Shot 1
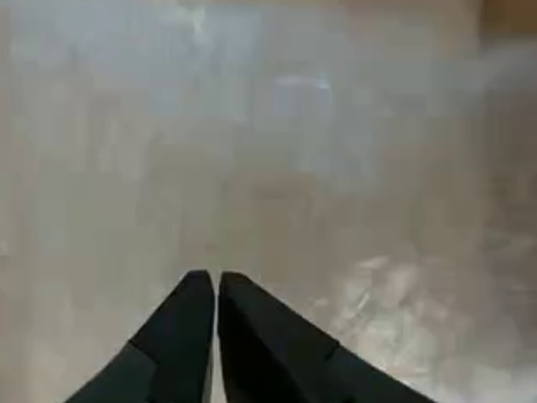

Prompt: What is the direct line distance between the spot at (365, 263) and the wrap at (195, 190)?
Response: 4.7 centimetres

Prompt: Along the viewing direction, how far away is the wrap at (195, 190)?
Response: 13.2 centimetres

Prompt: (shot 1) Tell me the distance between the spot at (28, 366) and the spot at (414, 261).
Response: 9.8 centimetres

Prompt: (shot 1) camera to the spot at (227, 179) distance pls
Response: 13.4 centimetres

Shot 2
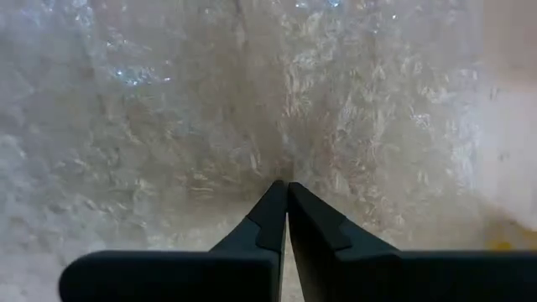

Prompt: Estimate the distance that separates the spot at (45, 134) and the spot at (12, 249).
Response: 4.0 centimetres

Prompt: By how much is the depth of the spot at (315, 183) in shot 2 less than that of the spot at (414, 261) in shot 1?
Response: 4.2 centimetres

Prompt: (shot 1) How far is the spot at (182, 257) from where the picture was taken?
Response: 13.2 centimetres

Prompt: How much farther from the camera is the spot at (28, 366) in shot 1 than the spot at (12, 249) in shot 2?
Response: 3.8 centimetres

